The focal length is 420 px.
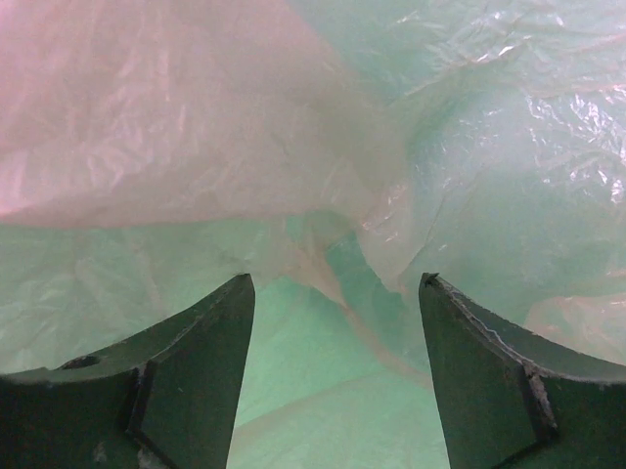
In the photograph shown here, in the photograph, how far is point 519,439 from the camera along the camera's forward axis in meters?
0.066

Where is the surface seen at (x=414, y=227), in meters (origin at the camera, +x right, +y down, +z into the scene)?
(0.046, -0.003, 0.187)

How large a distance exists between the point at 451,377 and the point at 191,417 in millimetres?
63

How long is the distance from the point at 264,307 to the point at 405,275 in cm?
6.8

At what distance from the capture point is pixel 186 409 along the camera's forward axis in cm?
8.6

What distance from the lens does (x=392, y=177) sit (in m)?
0.195

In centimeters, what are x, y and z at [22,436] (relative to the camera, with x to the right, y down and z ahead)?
(-3.2, 2.2, 4.9)

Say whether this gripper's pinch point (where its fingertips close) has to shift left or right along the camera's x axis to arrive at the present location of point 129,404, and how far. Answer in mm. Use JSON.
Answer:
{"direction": "left", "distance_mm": 35}

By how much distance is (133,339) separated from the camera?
3.65 inches

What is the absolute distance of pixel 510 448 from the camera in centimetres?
7.0

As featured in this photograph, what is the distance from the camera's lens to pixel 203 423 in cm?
9.7

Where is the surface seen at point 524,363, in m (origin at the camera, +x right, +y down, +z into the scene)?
(0.036, 0.022, 0.070)

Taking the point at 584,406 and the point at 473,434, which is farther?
the point at 473,434

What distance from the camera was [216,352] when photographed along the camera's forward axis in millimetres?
106

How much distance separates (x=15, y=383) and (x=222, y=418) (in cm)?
7.6

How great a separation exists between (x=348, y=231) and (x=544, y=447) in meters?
0.144

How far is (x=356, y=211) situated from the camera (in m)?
0.195

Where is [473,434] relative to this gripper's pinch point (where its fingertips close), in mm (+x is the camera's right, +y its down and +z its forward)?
(27, 26, -60)

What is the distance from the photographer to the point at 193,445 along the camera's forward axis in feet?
0.297

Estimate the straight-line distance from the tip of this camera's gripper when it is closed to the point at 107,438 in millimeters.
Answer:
97

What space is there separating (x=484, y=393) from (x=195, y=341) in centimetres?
6.1

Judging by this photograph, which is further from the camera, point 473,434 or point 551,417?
point 473,434

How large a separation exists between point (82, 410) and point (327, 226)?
0.151 m
